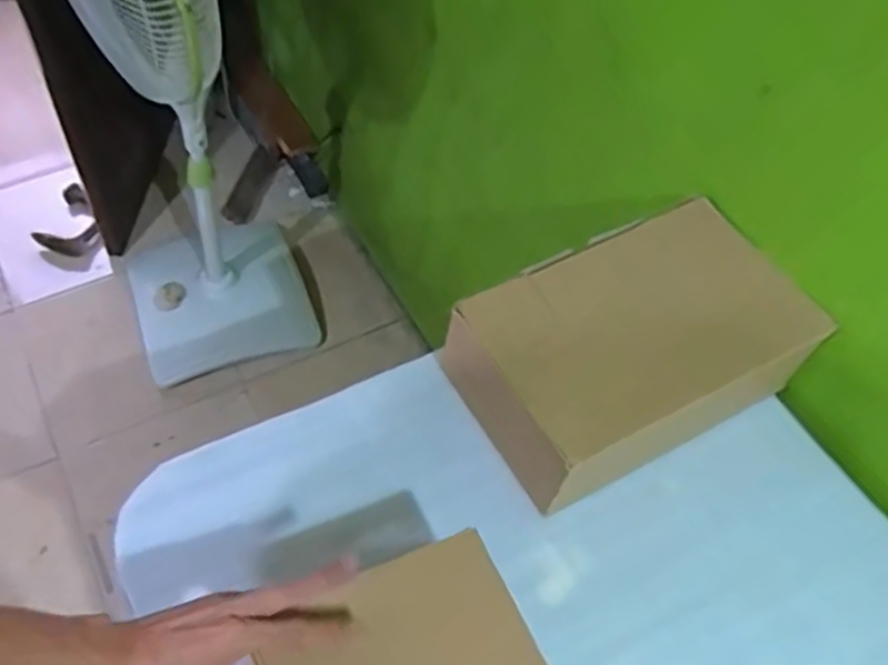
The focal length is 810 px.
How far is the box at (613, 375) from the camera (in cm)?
81.0
